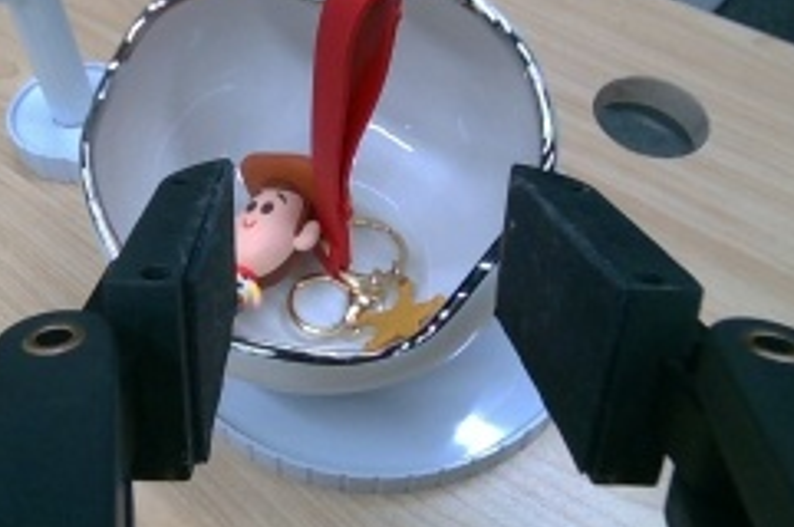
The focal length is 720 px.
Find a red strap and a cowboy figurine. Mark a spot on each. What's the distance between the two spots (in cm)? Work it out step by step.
Red strap: at (357, 21), depth: about 17.3 cm
Cowboy figurine: at (275, 225), depth: about 22.7 cm
Difference in the image plane: about 5.6 cm
Depth difference = 22.7 - 17.3 = 5.4 cm
Straight-line distance = sqrt(difference in the image plane^2 + depth difference^2) = sqrt(5.6^2 + 5.4^2) = 7.8 cm
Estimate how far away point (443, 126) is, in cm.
24.6
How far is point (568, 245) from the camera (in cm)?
8.5
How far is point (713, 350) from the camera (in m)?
0.069
